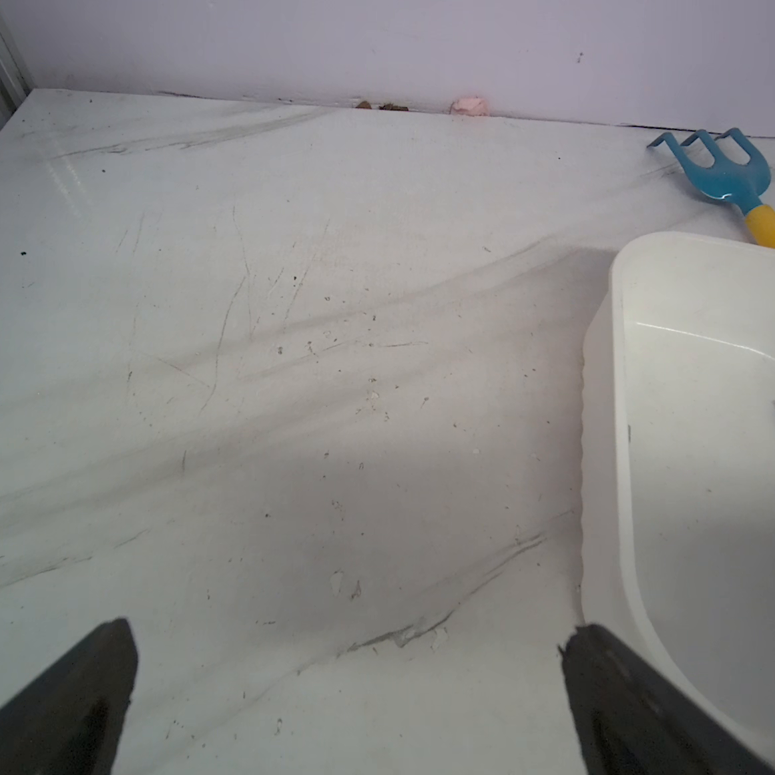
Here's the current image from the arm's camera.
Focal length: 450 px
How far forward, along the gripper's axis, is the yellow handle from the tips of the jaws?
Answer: Approx. 28.9cm
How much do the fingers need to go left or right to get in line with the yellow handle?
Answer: 31.4cm to the right
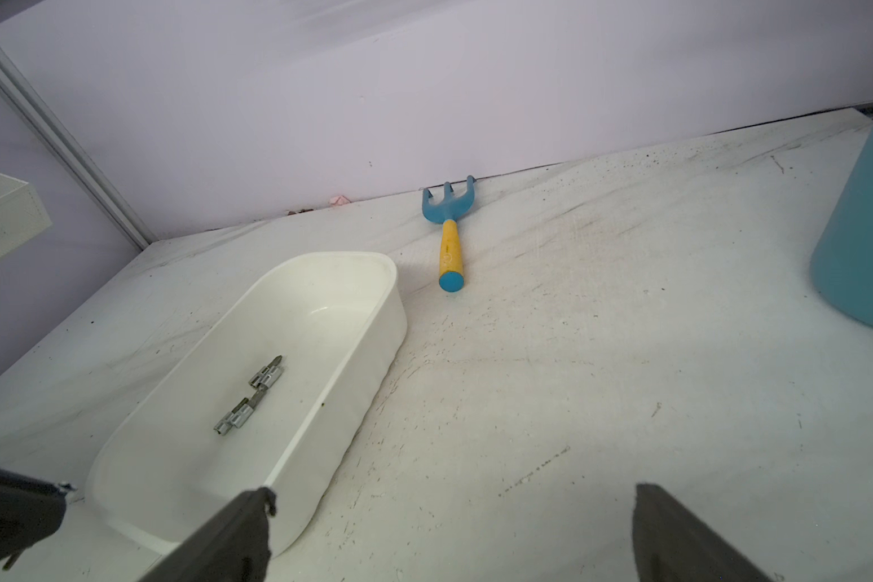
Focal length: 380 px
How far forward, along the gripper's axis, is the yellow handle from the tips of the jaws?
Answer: Approx. 29.0cm
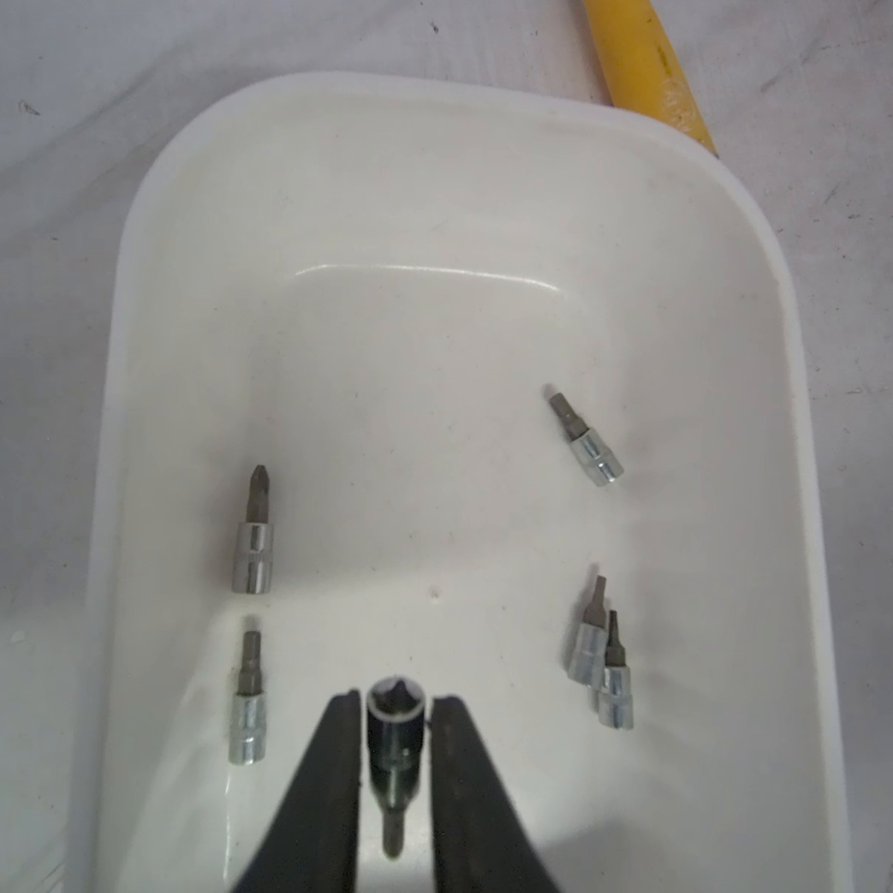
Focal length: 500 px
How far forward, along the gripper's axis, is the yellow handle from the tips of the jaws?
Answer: Approx. 15.9cm
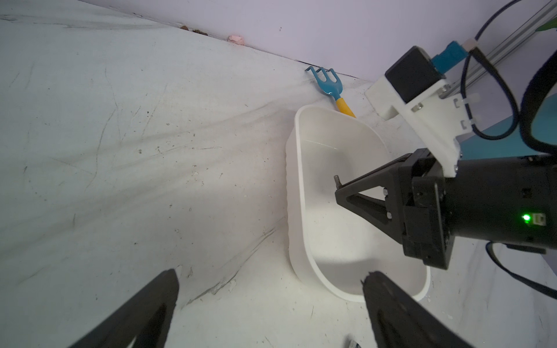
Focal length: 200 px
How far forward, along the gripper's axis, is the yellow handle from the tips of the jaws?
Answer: Approx. 37.8cm
